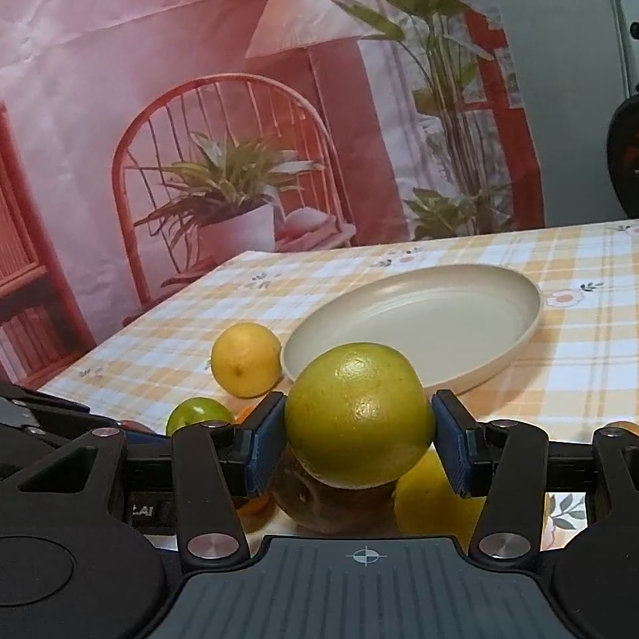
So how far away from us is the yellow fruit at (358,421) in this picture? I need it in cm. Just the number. 12.0
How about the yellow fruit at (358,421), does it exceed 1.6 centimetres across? yes
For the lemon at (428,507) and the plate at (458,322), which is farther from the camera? plate
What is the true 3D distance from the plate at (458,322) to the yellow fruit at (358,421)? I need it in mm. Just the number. 270
